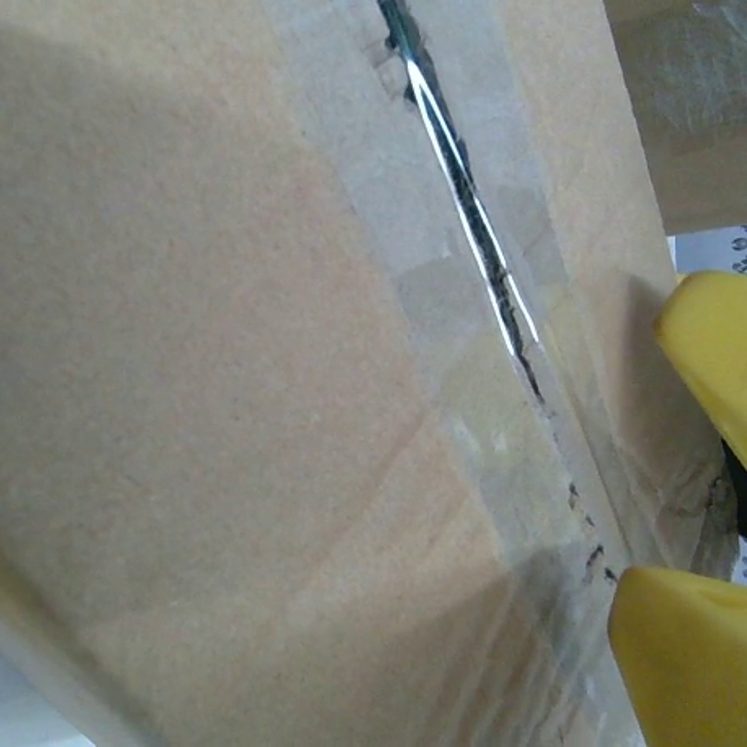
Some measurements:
What is the remaining forward travel for the fingers to reach the box at <715, 38>? 0.207 meters
distance left right from fingers to the box at <715, 38>? 0.163 meters to the right
